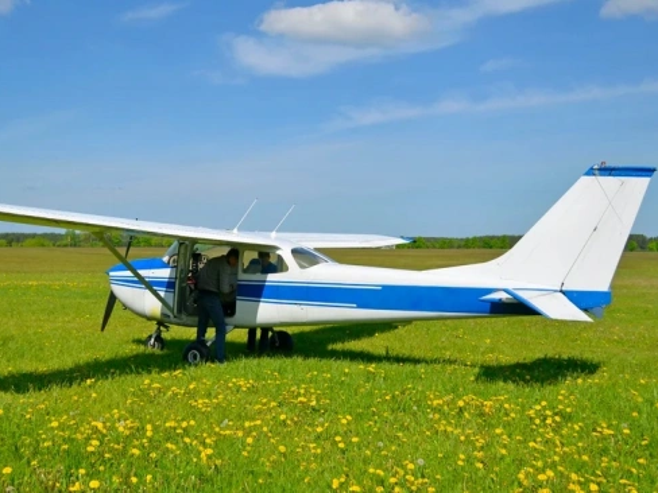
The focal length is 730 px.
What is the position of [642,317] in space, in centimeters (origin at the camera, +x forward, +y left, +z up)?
(1879, -783, -177)

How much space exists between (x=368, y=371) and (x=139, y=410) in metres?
3.37

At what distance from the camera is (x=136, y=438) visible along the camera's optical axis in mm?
6287

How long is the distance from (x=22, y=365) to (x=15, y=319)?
580 centimetres

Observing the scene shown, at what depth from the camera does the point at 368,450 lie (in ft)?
20.1

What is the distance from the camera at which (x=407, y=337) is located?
14179 millimetres

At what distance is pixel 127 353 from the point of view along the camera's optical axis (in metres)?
11.6

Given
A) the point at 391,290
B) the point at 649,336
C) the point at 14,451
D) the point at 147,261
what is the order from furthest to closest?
the point at 649,336, the point at 147,261, the point at 391,290, the point at 14,451

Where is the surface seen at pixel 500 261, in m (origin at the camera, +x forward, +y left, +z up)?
(9.94, -2.29, -0.21)

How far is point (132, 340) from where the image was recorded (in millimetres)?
13140

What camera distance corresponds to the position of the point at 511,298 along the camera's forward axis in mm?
9355

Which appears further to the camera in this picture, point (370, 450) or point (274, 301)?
point (274, 301)

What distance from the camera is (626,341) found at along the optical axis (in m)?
14.3

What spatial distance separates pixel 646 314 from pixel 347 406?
46.6 feet

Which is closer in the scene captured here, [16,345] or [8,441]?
[8,441]

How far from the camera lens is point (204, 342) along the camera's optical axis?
10729 millimetres

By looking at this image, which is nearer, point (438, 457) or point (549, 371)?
point (438, 457)

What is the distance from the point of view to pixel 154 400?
7724mm

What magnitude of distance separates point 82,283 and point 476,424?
23.1 meters

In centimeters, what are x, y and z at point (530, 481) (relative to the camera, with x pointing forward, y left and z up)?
(548, -148, -173)

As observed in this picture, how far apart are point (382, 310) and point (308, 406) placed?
9.77 ft

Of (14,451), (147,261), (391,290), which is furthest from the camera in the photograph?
(147,261)

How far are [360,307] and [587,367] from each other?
348 centimetres
